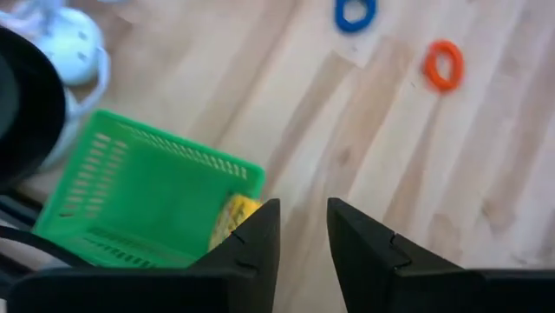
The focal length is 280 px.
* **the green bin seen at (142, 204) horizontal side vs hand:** Left
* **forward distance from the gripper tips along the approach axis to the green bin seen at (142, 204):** 0.144 m
